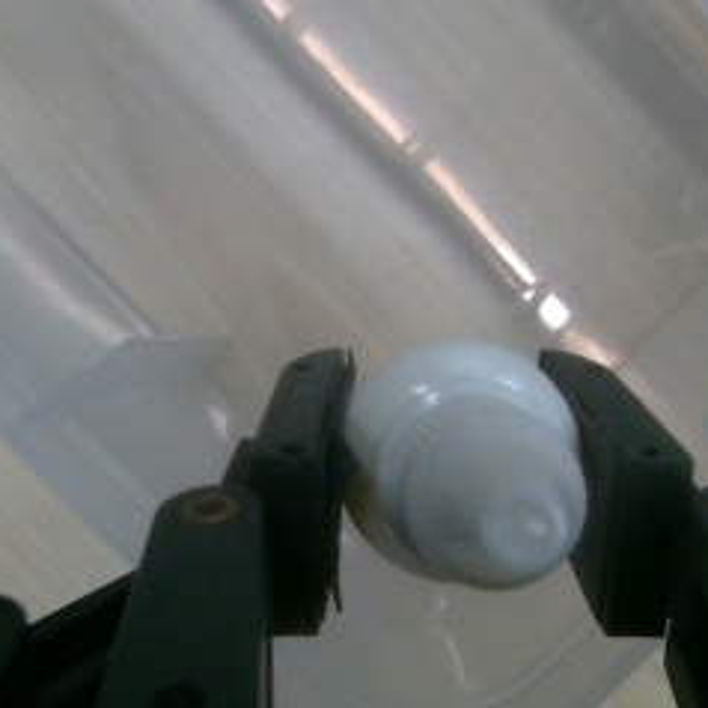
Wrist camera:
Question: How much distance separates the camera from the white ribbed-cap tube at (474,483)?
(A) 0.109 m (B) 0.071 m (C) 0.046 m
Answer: B

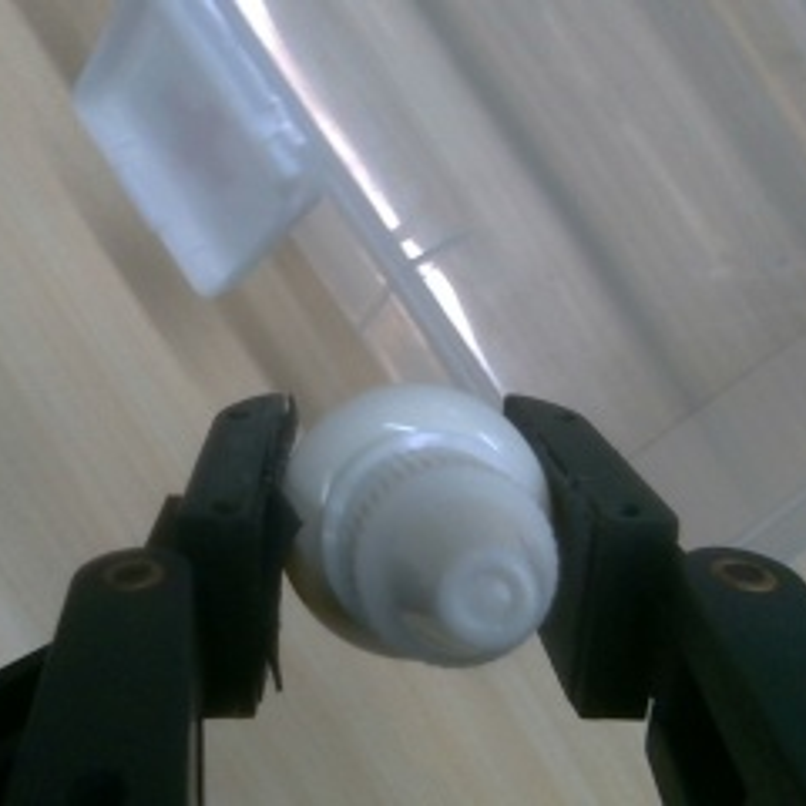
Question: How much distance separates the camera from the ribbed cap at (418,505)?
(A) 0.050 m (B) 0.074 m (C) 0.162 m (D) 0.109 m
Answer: B

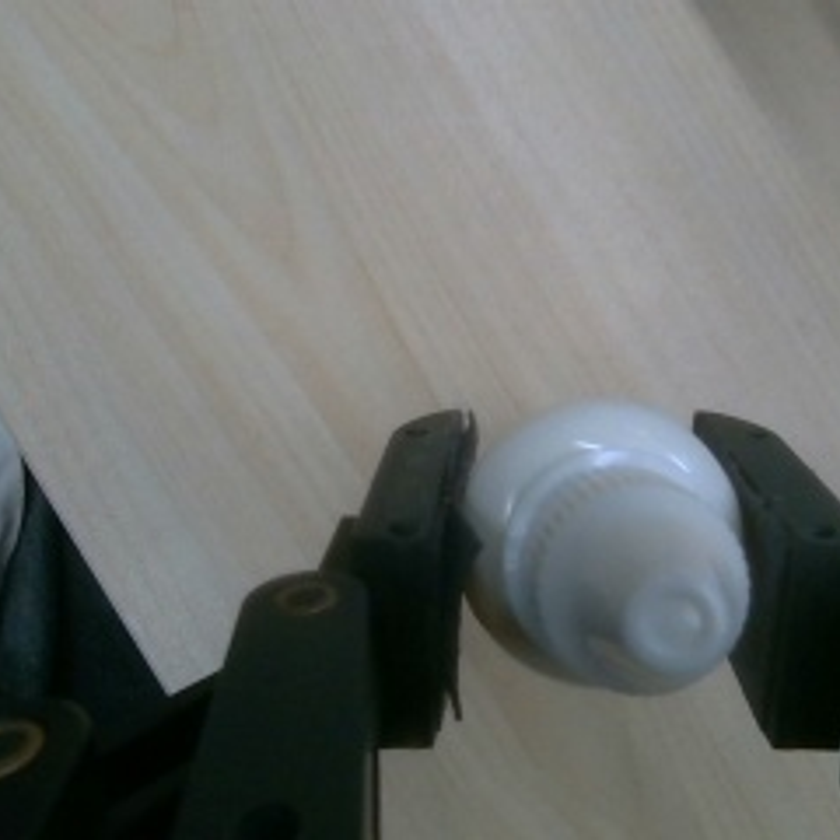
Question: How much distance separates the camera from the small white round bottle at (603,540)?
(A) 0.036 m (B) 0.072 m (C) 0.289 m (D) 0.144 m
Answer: B

